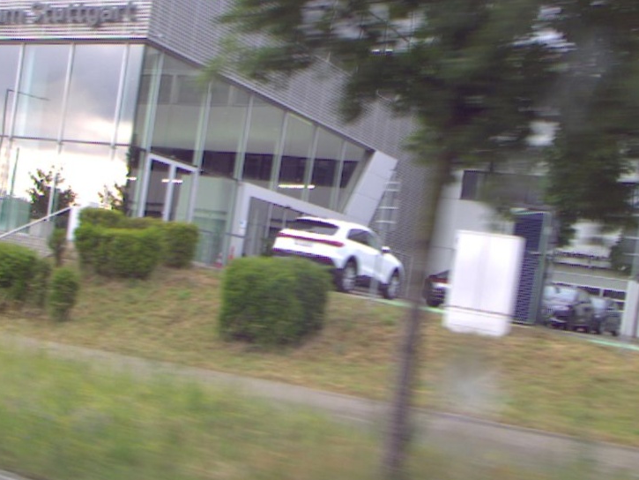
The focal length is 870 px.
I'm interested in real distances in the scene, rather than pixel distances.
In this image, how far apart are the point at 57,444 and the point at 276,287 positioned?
27.4 ft

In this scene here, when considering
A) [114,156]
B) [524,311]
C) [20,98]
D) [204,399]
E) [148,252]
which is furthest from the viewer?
[20,98]

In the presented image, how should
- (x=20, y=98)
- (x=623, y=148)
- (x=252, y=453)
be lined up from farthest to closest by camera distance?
(x=20, y=98), (x=252, y=453), (x=623, y=148)

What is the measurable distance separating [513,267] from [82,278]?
9.69 m

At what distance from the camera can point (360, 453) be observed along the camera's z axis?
7743 mm

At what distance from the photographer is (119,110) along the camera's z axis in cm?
2893

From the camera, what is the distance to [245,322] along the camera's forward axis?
1520cm

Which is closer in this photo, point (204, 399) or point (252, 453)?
point (252, 453)

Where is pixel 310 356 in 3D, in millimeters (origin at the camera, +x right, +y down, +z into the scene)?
(-148, 1939, 14835)

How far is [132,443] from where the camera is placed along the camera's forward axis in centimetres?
711

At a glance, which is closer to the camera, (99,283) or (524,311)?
(524,311)

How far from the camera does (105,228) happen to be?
19.6 m

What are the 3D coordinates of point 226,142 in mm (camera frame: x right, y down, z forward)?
(-5894, -5920, 56412)

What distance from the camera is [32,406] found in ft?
24.0

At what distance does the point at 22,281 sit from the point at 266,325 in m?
5.71

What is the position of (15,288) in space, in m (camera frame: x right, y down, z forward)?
(-6.09, 0.97, 17.41)

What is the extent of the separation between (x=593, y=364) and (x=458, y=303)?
278 centimetres

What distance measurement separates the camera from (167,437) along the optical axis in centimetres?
756

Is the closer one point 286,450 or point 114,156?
point 286,450

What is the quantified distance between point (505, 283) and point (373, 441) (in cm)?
808

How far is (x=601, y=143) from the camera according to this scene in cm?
606

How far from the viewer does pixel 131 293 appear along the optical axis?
1846cm

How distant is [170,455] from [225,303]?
8.52 meters
